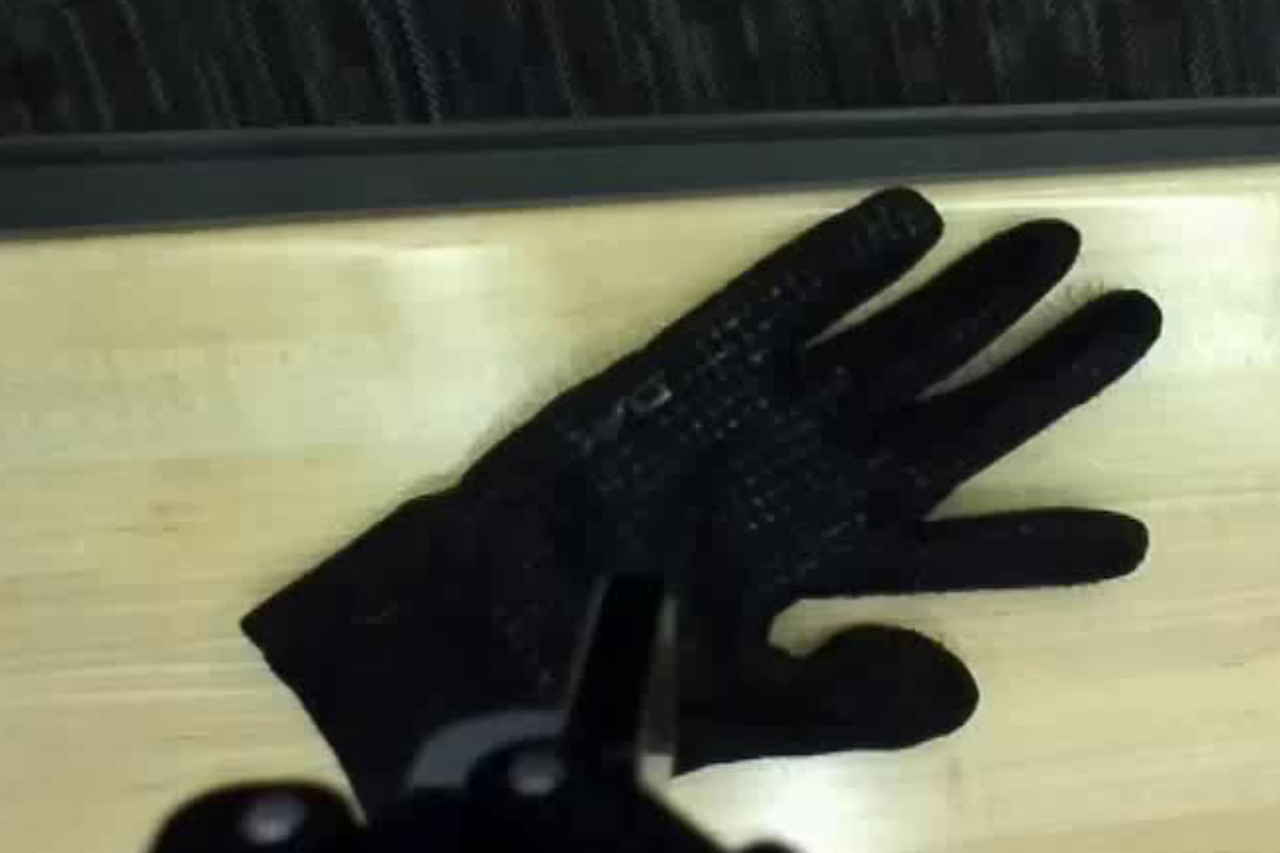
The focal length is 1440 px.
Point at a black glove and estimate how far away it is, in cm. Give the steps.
Location: (739, 467)
Edge pixels: (625, 356), (886, 745)
Apparent size = √((886 − 625)² + (745 − 356)²) = 468 px
Actual size ≈ 12.0 cm
Depth = focal length × actual size / apparent size = 1440 × 12.0 / 468 = 36.9 cm
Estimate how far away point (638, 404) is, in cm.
33.6
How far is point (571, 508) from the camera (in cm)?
34.0
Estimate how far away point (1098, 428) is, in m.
0.378
